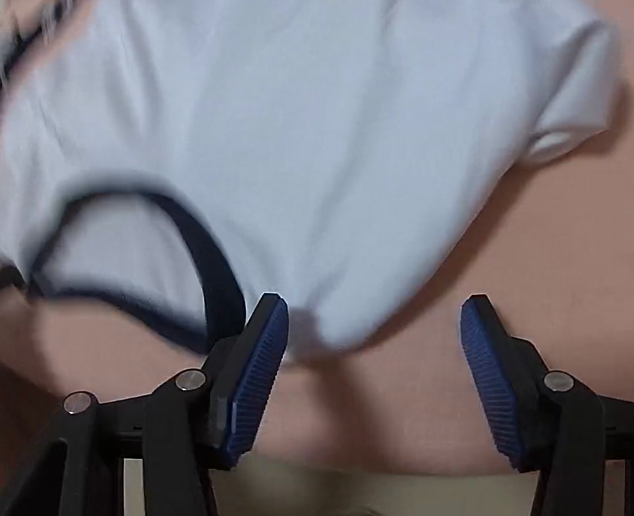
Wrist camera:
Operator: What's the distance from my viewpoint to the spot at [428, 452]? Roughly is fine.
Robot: 12 cm
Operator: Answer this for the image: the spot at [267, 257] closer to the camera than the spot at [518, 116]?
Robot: no
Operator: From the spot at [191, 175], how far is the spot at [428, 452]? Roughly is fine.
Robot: 15 cm
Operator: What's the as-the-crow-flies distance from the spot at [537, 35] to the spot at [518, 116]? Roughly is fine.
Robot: 3 cm
